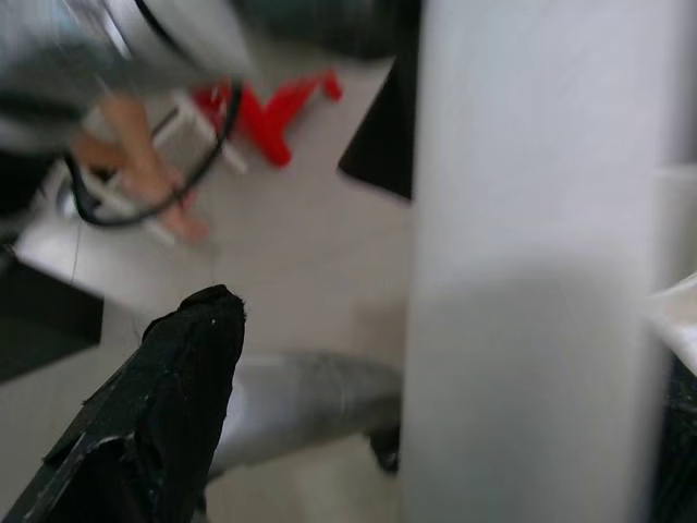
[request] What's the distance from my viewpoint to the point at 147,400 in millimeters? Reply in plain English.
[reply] About 65 mm.
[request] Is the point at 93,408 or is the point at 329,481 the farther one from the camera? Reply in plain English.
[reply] The point at 329,481 is deeper.
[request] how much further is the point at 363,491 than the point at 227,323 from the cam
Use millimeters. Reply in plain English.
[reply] Something like 716 mm.
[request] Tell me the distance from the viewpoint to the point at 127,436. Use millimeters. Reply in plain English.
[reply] Roughly 61 mm from the viewpoint.
